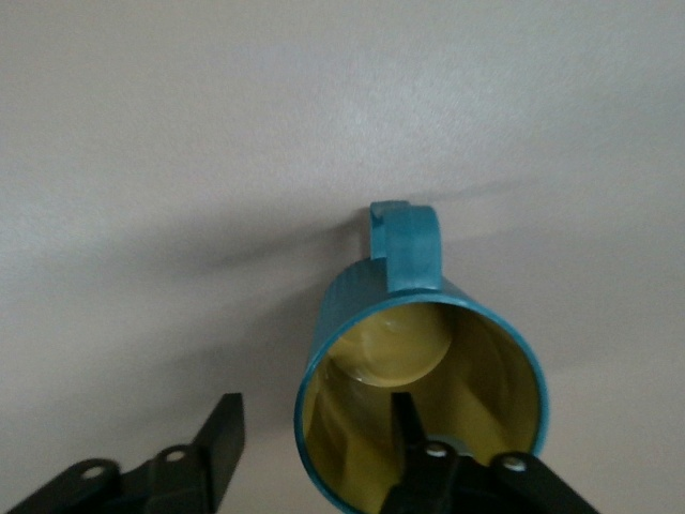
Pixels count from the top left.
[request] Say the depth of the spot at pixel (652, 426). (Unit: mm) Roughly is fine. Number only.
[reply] 233
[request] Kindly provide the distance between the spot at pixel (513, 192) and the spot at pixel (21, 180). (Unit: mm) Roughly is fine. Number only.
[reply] 245
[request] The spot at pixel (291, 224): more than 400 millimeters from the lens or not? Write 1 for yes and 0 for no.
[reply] 0
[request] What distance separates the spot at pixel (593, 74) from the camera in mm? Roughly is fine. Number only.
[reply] 198
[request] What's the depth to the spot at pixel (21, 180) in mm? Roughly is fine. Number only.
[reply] 203
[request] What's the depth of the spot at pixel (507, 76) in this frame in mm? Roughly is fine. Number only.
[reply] 197
